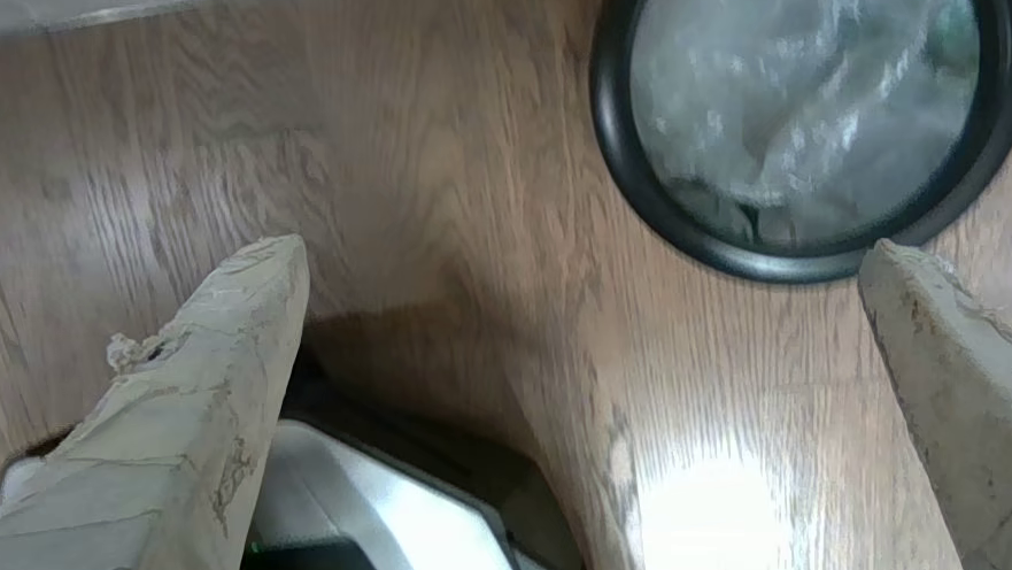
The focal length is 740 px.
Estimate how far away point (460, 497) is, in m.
0.545
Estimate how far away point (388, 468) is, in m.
0.532
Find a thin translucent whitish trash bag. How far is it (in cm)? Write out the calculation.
Location: (806, 30)
Edges: (632, 81), (977, 54)
Apparent size = √((977 − 632)² + (81 − 54)²) = 346 px
Actual size ≈ 16.7 cm
Distance from the camera = focal length × actual size / apparent size = 740 × 16.7 / 346 = 35.7 cm
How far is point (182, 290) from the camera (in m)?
0.772
